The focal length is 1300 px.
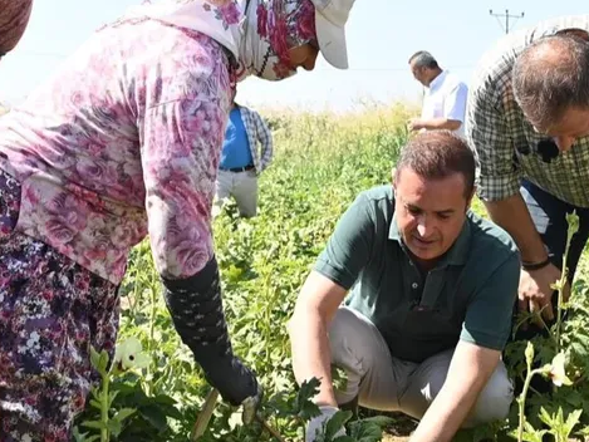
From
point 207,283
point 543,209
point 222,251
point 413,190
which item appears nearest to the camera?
point 207,283

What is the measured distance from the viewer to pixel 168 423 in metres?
2.95

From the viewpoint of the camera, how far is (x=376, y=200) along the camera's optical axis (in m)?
3.62

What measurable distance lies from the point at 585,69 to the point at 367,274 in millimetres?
907

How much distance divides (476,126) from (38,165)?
1.53 metres

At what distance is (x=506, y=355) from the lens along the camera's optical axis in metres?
3.81

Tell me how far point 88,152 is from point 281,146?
1936 centimetres

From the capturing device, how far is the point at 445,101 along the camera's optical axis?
943cm

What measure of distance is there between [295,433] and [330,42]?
125cm

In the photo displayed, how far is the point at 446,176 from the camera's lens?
333 centimetres

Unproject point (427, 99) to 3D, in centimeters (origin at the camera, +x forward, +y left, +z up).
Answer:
(987, -101, 92)

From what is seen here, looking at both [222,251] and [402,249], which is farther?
[222,251]

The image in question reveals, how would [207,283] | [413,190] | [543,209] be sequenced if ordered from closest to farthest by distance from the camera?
[207,283]
[413,190]
[543,209]

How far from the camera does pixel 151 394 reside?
3098 mm

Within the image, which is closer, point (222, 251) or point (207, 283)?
point (207, 283)

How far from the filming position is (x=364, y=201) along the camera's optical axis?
362cm

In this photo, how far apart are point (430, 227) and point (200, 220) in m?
1.19

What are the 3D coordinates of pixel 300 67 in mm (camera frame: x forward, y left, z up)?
(2488, -12, 296)

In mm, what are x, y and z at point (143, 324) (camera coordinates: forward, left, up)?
(4057, 473, -325)

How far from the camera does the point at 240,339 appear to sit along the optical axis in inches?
161

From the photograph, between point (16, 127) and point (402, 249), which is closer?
point (16, 127)

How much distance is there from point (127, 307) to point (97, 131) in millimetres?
2394

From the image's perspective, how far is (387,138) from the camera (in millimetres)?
19060
